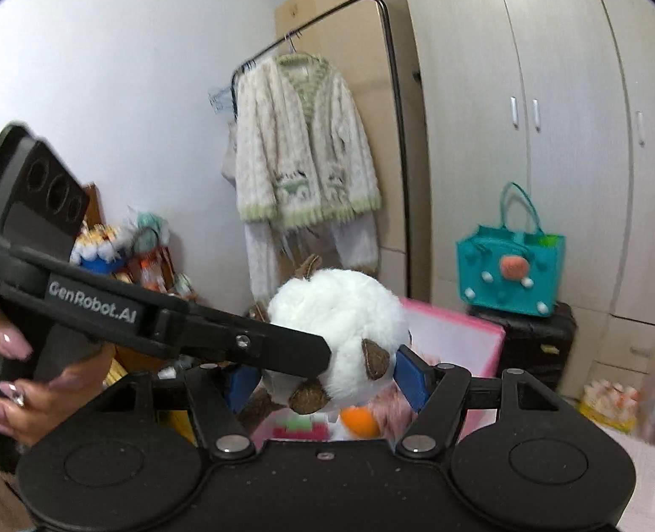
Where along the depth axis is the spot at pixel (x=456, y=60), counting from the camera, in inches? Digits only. 32.0
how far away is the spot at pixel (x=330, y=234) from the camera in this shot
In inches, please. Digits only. 59.8
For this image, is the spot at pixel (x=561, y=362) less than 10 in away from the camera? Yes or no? No.
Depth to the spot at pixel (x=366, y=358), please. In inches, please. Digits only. 5.1
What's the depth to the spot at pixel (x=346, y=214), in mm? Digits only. 1223
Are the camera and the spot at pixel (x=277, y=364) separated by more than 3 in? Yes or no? Yes.
